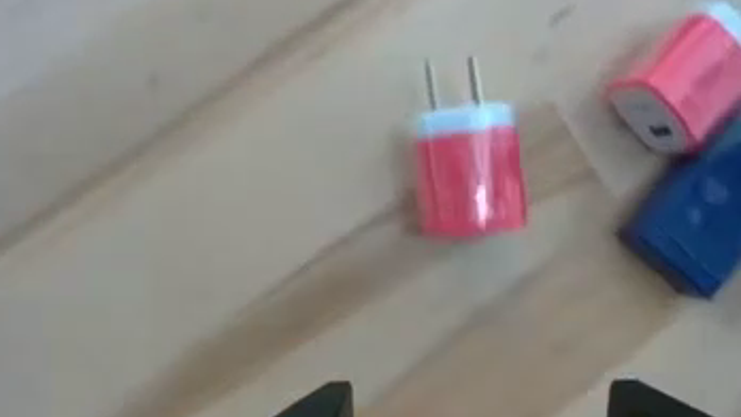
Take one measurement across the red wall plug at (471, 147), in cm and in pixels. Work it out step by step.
Actual size ≈ 2.9 cm
Edge pixels: (413, 155), (519, 141)
Size in pixels = sqrt((519 - 413)^2 + (155 - 141)^2) = 107 px
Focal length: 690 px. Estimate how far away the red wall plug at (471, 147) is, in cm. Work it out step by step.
Distance from the camera = focal length * actual size / size in pixels = 690 * 2.9 / 107 = 18.7 cm
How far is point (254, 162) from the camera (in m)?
0.200
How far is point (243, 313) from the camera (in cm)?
20.2
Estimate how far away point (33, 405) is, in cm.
19.4
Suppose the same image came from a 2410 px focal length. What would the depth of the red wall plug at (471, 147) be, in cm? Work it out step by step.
Distance from the camera = focal length * actual size / size in pixels = 2410 * 2.9 / 107 = 65.3 cm
